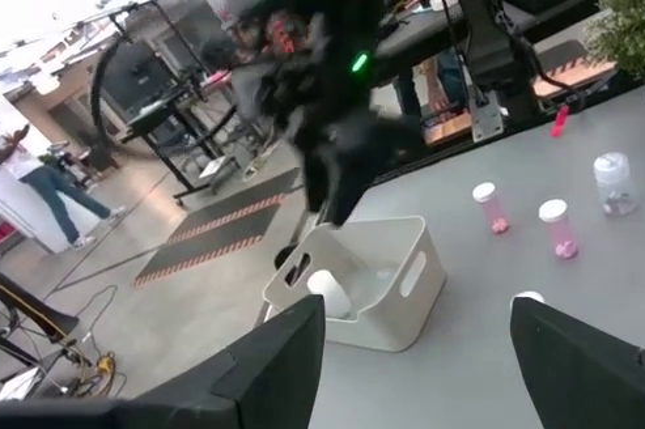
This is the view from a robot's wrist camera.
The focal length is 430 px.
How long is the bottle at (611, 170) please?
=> 6.8 centimetres
